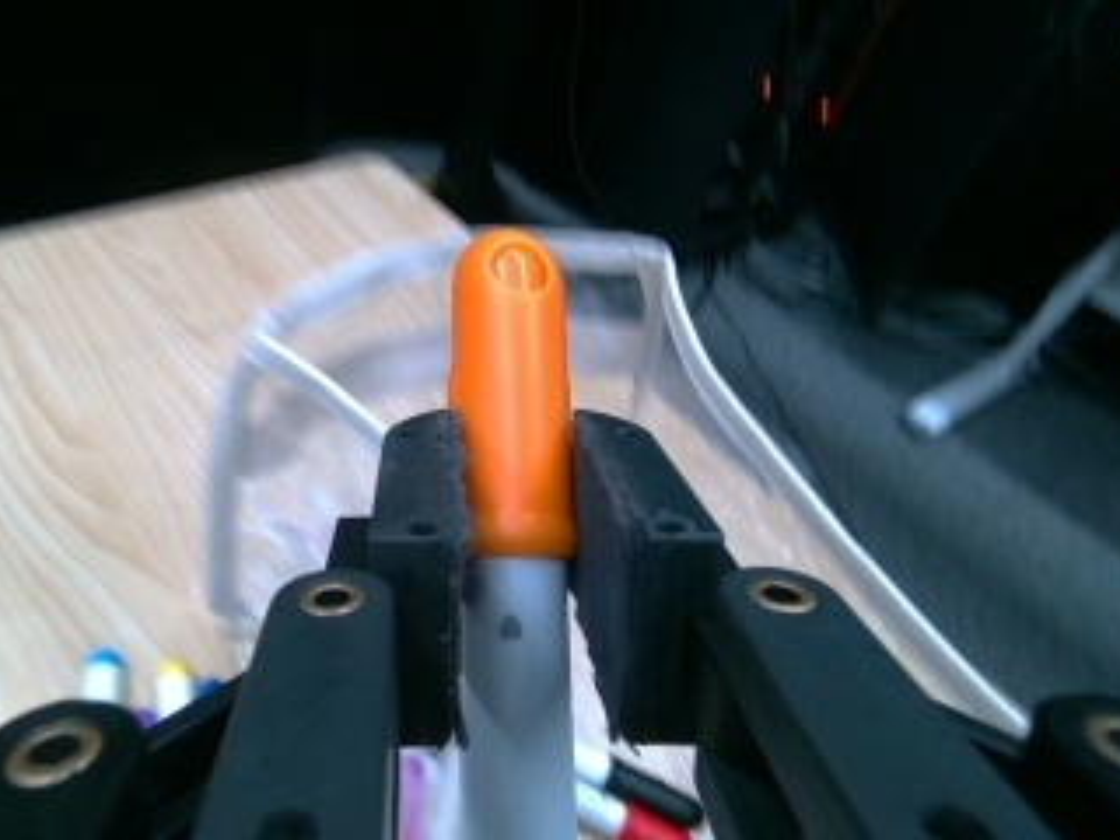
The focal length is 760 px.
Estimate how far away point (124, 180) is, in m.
1.26
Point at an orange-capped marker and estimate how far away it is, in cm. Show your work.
Position in the image: (509, 376)
Opposite edges: (449, 397), (568, 394)
Span in the image = sqrt((568 - 449)^2 + (397 - 394)^2) = 119 px
Actual span: about 1.8 cm
Distance from the camera = focal length * actual span / span in the image = 760 * 1.8 / 119 = 11.5 cm
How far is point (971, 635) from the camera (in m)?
1.23
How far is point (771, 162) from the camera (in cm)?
178.4
